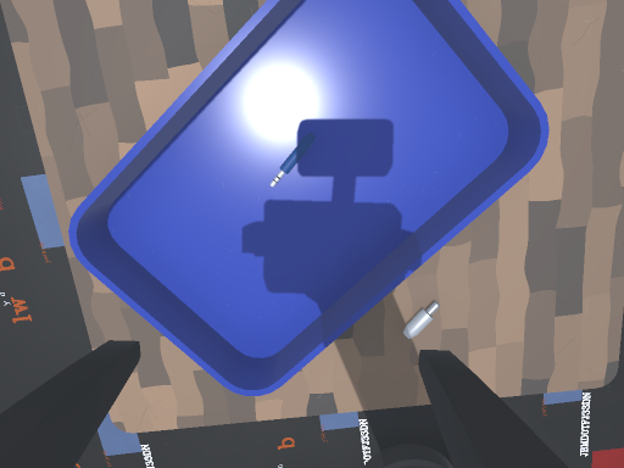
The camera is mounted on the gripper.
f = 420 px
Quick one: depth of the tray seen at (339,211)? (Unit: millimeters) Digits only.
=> 313
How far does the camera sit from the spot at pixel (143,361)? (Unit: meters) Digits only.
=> 0.346
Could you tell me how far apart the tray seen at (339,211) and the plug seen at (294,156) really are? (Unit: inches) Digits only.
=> 2.1
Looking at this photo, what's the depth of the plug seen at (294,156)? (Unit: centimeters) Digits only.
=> 29.5
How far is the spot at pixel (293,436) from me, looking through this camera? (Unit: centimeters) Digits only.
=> 36.7
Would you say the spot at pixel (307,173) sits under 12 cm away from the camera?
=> nope
